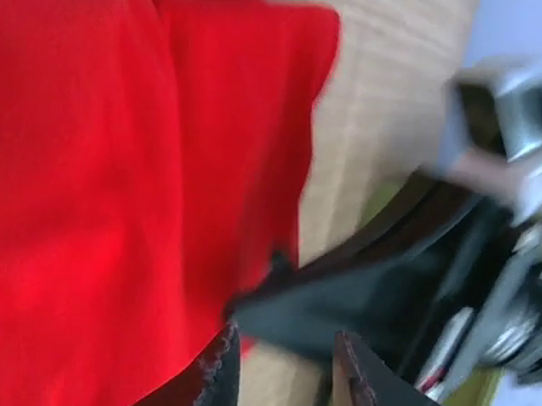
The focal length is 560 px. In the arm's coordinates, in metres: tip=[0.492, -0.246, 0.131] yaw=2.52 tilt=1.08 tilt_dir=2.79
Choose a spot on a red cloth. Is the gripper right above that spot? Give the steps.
Red cloth: at (76, 157)
Going straight down, the gripper lands at: (12, 225)
Offset right in the image ≈ 0.030 m
Offset up in the image ≈ 0.013 m
Image right, in the arm's axes = (cos(yaw), sin(yaw)) = (cos(2.52), sin(2.52)) = (-0.813, 0.582)
Image up, in the arm's axes = (-sin(yaw), cos(yaw)) = (-0.582, -0.813)
Move = offset right · image right + offset up · image up = 0.030 · (-0.813, 0.582) + 0.013 · (-0.582, -0.813) = (-0.032, 0.007) m
Target = tip + move = (0.492, -0.246) + (-0.032, 0.007) = (0.460, -0.239) m
Distance to move = √((-0.032)² + 0.007²) = 0.033 m
Lined up (within 0.02 m)? 0.033 ≥ 0.02, so no
